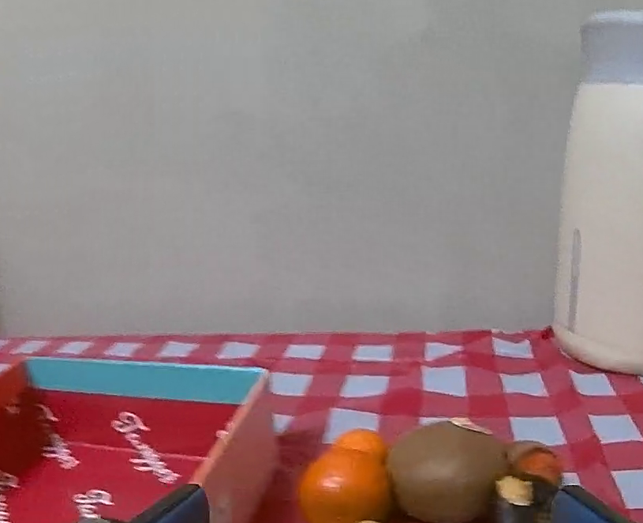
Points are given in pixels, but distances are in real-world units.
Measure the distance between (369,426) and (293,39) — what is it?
0.345 meters

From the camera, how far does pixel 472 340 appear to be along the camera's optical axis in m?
0.466

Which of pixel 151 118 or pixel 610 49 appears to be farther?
pixel 151 118

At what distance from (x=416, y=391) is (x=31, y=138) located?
477mm

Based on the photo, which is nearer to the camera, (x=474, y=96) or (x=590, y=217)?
(x=590, y=217)

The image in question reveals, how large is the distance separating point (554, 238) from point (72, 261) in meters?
0.483

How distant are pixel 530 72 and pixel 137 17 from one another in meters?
0.369

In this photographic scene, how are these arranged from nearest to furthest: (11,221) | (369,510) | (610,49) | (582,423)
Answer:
(369,510) → (582,423) → (610,49) → (11,221)

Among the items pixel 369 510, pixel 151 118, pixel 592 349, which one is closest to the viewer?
pixel 369 510

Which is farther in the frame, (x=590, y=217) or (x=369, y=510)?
(x=590, y=217)

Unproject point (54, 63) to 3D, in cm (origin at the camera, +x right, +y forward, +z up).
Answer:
(-28.0, 55.0, 21.3)

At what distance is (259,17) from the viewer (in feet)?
1.663

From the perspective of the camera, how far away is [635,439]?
301 mm

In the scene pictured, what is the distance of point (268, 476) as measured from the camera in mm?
289

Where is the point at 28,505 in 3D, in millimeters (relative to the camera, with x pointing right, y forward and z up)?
(-163, 273, -125)

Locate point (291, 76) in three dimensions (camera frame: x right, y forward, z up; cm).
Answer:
(-2.9, 51.4, 16.7)

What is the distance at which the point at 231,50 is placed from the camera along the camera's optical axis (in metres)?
0.518

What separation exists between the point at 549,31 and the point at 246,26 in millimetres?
268

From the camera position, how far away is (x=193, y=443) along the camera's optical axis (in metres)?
0.319

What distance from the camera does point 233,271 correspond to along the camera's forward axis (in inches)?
22.18

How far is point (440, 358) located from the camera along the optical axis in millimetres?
426

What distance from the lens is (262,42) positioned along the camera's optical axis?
511mm

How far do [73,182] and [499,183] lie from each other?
16.49 inches
